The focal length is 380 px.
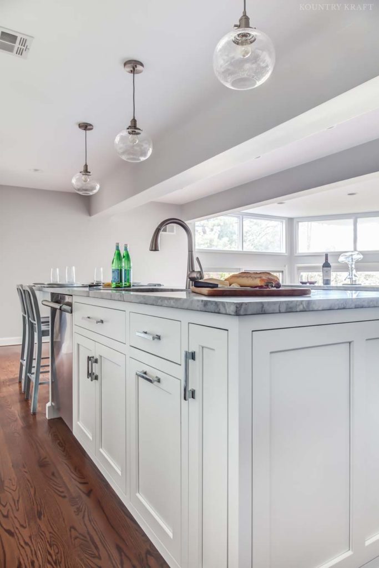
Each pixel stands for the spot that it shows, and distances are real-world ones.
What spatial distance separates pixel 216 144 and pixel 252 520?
10.2 feet

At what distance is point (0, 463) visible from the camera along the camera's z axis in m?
1.99

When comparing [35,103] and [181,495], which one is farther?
[35,103]

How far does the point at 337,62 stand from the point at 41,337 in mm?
2732

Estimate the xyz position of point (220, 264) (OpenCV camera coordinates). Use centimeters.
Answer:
(65, -40, 789)

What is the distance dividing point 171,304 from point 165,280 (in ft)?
20.9

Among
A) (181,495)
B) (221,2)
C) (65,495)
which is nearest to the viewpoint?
(181,495)

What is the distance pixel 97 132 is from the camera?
405cm

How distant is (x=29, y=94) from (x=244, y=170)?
2897 millimetres

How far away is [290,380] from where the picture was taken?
3.30 ft

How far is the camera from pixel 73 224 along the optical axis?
6.61 metres

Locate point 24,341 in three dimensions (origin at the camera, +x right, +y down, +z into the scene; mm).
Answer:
(-1579, 550, 3607)

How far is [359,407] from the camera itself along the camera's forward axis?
3.74 feet

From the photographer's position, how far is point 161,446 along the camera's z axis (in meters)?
1.26

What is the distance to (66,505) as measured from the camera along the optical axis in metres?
1.61

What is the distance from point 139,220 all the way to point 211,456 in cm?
645

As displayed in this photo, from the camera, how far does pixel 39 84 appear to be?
121 inches

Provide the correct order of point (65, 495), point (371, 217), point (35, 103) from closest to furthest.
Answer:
point (65, 495) < point (35, 103) < point (371, 217)

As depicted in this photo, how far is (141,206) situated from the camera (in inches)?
282

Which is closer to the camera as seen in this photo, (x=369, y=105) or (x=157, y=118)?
(x=369, y=105)

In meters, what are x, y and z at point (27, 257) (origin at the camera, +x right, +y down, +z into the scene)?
(-2.66, -0.43, 6.19)

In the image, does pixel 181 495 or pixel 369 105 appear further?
pixel 369 105

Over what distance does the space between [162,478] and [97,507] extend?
0.54 meters
